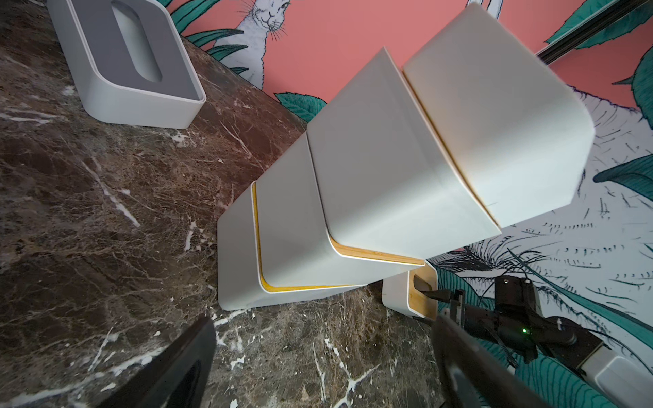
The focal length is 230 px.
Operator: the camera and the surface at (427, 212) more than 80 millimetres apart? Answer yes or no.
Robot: Yes
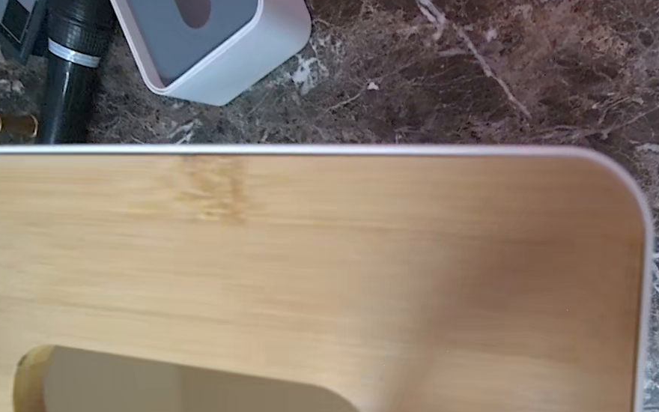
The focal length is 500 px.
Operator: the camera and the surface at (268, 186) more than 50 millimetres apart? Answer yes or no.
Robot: Yes
